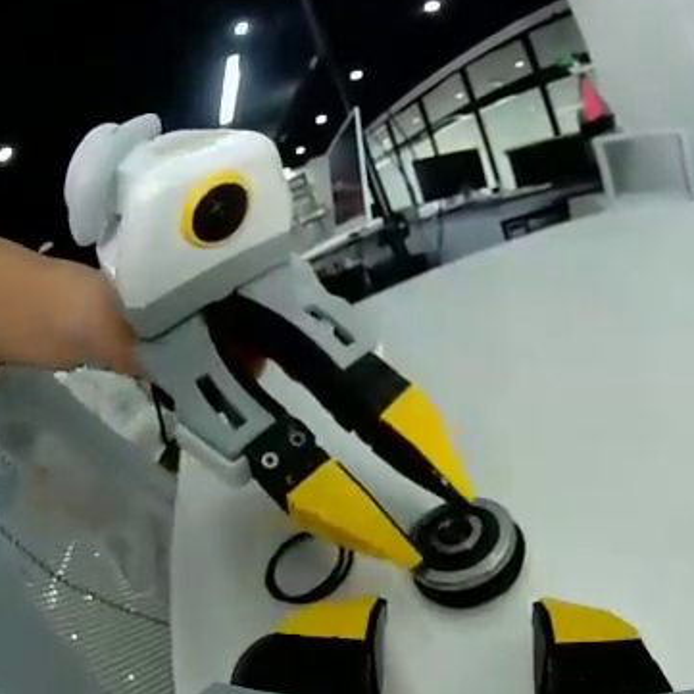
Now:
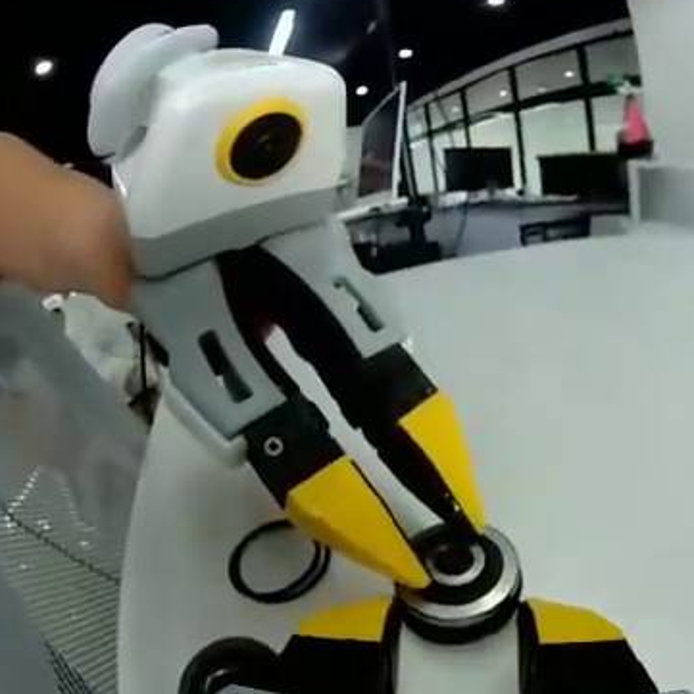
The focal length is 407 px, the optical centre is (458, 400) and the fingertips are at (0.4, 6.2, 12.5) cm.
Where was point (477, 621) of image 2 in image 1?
[481, 582]
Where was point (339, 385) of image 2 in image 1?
[327, 397]
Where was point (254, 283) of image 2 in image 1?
[236, 326]
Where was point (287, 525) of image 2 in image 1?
[310, 534]
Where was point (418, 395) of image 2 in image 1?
[394, 391]
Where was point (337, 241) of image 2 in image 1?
[302, 276]
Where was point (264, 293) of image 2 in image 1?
[247, 332]
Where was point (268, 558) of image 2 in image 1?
[298, 565]
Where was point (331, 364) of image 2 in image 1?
[317, 381]
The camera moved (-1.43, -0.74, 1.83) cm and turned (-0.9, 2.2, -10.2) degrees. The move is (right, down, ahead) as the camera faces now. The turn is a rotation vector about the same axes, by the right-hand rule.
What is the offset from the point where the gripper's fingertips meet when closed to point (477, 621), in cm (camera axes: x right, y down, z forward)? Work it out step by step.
Match in image 1: (481, 582)
Lens distortion: too large to triangulate
Depth ≈ 11.1 cm
Right of the camera ≈ 0.6 cm
Down from the camera ≈ 6.7 cm
From the fingertips = (right, down, depth) - fingertips = (0.6, 6.7, 11.1) - (0.4, 6.2, 12.5) = (0.2, 0.5, -1.4) cm
Between the fingers? yes
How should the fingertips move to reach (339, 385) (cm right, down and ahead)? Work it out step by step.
Match in image 1: (327, 397)
Lens distortion: too large to triangulate
Depth ≈ 13.9 cm
Right of the camera = (x - centre x) · depth / focal length = (339 - 458) · 13.9 / 407 = -4.1 cm
Down from the camera = (y - centre y) · depth / focal length = (385 - 400) · 13.9 / 407 = -0.5 cm
From the fingertips = (right, down, depth) - fingertips = (-4.1, -0.5, 13.9) - (0.4, 6.2, 12.5) = (-4.5, -6.7, 1.4) cm
Between the fingers? no
